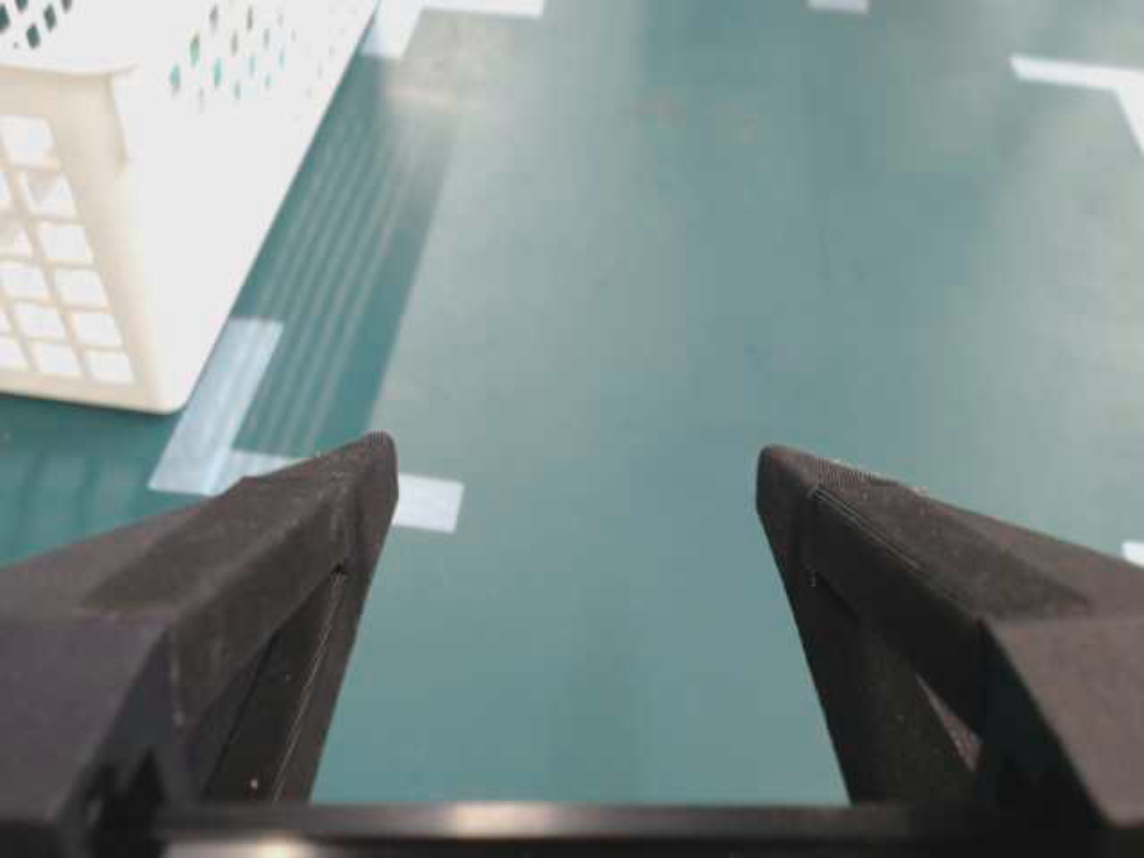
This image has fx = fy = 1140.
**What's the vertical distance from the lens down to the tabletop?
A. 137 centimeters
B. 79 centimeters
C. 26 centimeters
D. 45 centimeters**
C

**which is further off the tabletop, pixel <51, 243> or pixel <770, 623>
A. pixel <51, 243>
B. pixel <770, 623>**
A

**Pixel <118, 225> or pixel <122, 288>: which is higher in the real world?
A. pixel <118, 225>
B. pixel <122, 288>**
A

